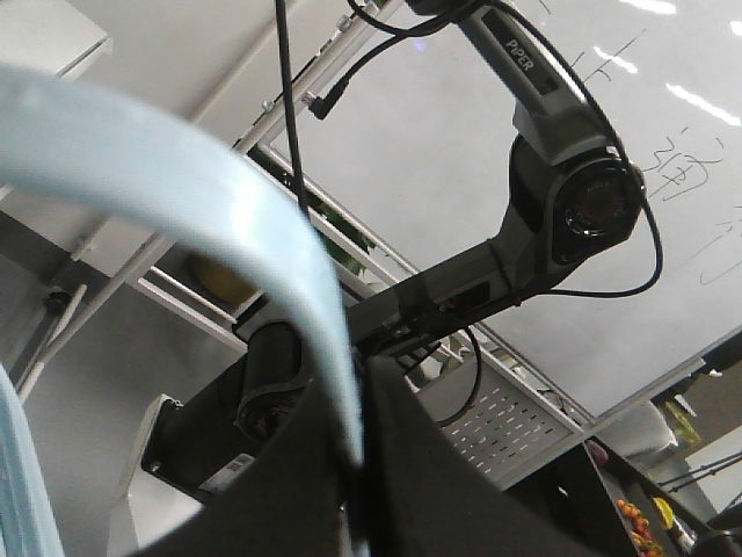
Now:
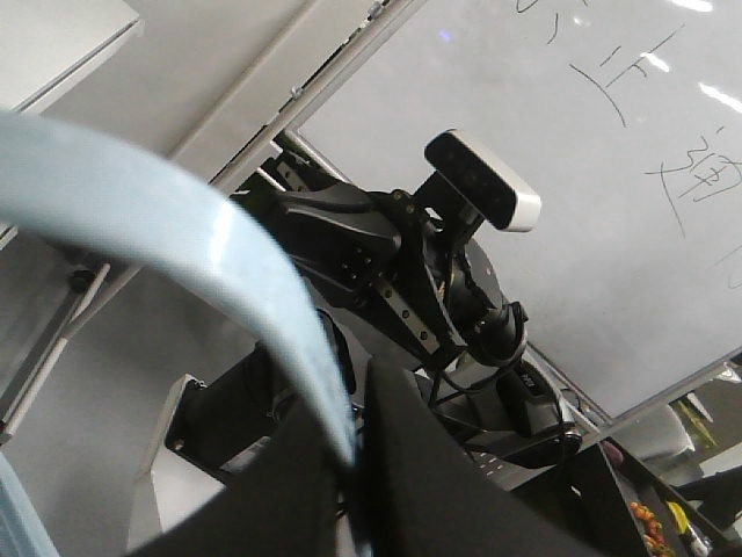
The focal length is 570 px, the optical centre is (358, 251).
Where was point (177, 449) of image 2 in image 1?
[154, 471]
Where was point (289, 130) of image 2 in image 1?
[262, 144]
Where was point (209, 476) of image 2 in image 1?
[187, 496]
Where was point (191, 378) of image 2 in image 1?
[167, 398]
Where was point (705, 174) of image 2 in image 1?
[672, 174]
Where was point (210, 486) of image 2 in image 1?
[189, 506]
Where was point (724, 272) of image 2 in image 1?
[696, 268]
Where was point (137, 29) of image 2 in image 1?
[106, 47]
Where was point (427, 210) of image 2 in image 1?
moved
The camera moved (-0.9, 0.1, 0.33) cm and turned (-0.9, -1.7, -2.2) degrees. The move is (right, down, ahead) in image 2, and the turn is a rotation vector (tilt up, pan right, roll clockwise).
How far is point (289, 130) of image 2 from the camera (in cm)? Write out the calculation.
In image 1: (262, 144)
Lens distortion: small
Without the rotation = (262, 144) rotated by (0.9, 1.7, 2.2) degrees = (283, 132)
Disparity in x = 283 - 289 = -6 px, too small to triangulate
Depth by eye ≈ 109.6 cm
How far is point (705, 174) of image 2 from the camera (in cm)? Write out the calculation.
In image 1: (672, 174)
Lens distortion: small
Without the rotation = (672, 174) rotated by (0.9, 1.7, 2.2) degrees = (698, 176)
Disparity in x = 698 - 705 = -7 px, too small to triangulate
Depth by eye ≈ 116.6 cm
